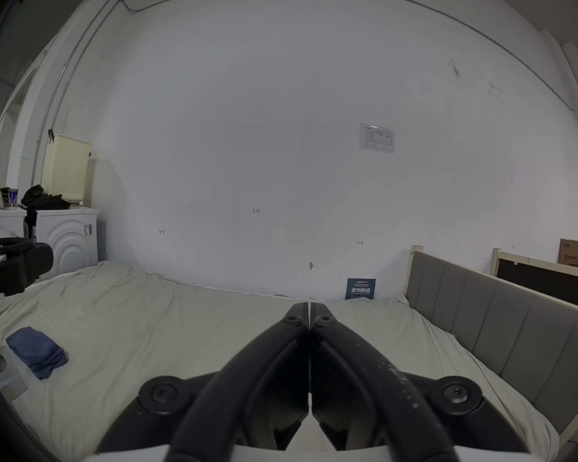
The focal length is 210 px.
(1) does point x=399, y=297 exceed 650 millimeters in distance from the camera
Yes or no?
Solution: yes
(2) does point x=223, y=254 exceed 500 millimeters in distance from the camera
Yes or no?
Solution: yes
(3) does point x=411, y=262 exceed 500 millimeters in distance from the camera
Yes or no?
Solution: yes
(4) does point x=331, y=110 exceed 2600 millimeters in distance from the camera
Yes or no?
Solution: no
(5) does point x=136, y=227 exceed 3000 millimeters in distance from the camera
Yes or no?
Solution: no
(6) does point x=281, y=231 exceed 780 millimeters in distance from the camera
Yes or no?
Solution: yes
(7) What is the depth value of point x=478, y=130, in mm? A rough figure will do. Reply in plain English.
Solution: About 1045 millimeters.
